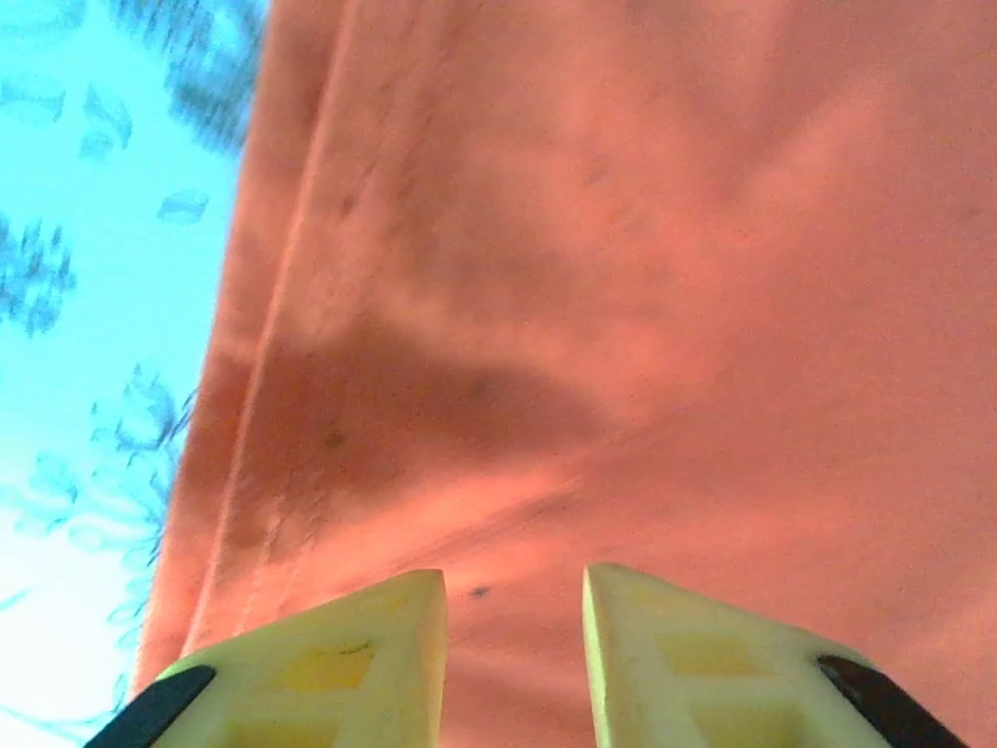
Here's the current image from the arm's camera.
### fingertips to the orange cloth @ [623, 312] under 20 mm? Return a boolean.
False

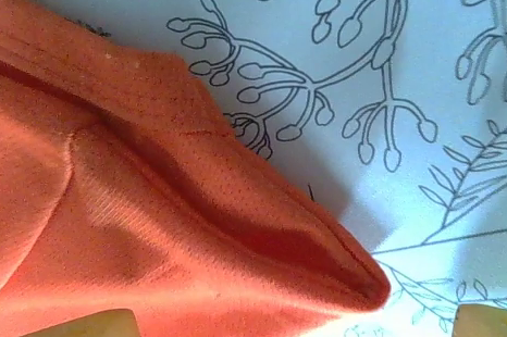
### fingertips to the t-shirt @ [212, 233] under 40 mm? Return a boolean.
True

